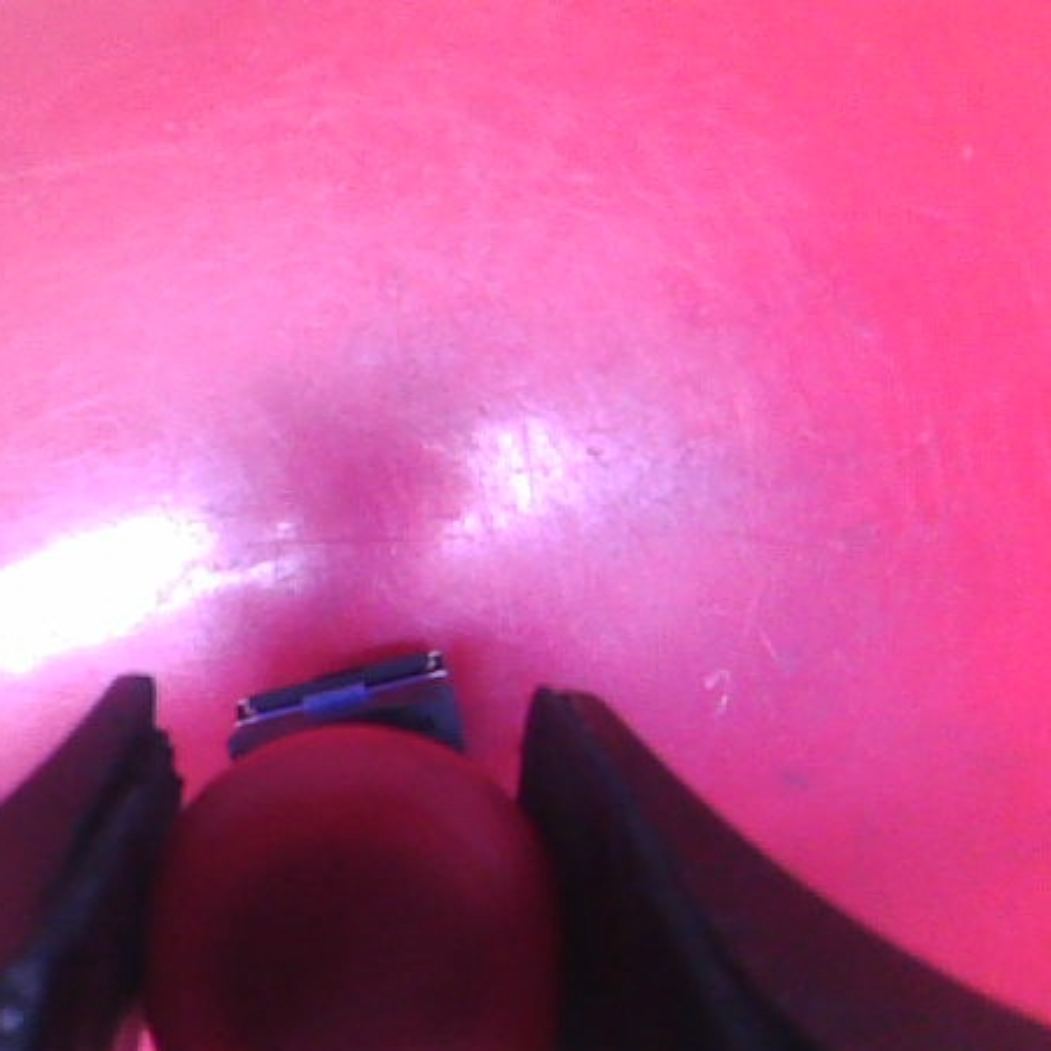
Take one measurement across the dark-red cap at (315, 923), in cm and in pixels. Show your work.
True size ≈ 3.6 cm
Edge pixels: (152, 923), (557, 923)
Size in the image = 557 - 152 = 405 px
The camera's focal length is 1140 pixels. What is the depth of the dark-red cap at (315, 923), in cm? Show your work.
Depth = focal length · true size / size in the image = 1140 · 3.6 / 405 = 10.1 cm
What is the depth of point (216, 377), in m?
0.17
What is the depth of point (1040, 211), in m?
0.17
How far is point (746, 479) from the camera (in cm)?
17.4
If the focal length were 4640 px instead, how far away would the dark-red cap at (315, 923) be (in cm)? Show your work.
Depth = focal length · true size / size in the image = 4640 · 3.6 / 405 = 41.2 cm
